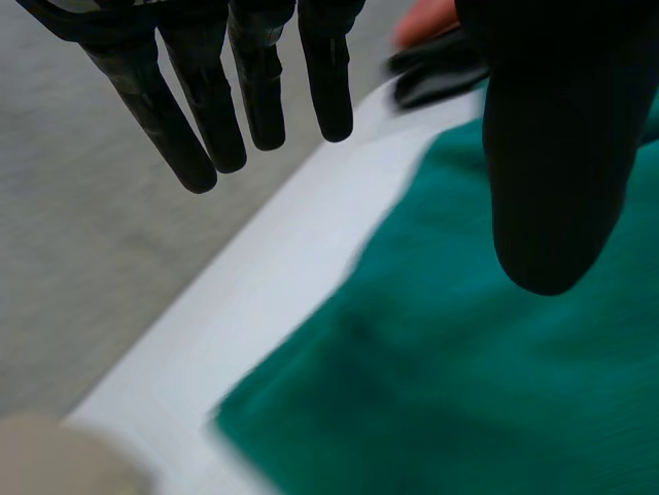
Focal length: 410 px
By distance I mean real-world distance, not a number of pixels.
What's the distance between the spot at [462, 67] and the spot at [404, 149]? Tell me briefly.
I'd say 0.120 metres.
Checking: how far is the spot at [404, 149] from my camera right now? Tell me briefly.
It's 0.487 metres away.
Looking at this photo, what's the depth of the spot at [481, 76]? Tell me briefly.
The depth is 0.483 metres.
